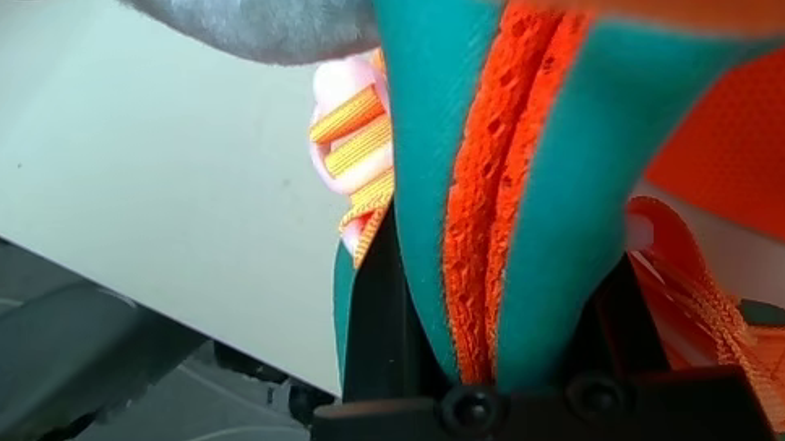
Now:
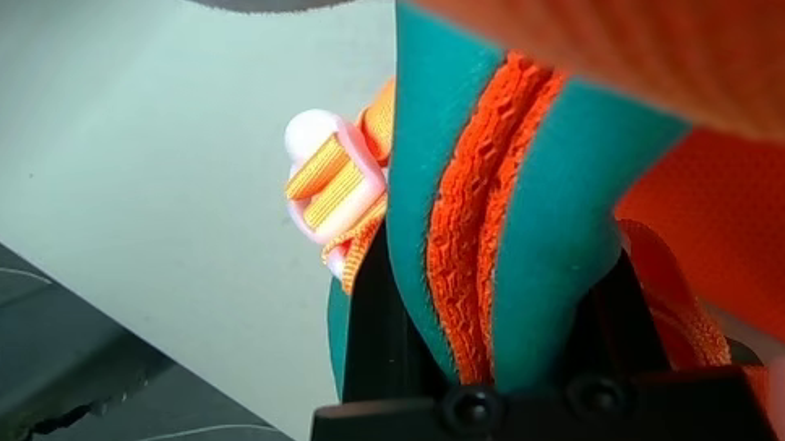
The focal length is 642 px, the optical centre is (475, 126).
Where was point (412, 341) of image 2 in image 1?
on the gripper
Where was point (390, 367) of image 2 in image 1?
on the gripper
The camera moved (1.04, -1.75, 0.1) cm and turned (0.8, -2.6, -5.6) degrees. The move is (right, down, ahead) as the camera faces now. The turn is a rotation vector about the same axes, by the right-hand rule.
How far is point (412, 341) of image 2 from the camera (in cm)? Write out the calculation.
Same point in image 1: it moves with the camera, so can't triangulate
Depth by eye ~ 8.3 cm
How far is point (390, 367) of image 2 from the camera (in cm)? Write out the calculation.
Same point in image 1: it moves with the camera, so can't triangulate
Depth by eye ~ 8.1 cm
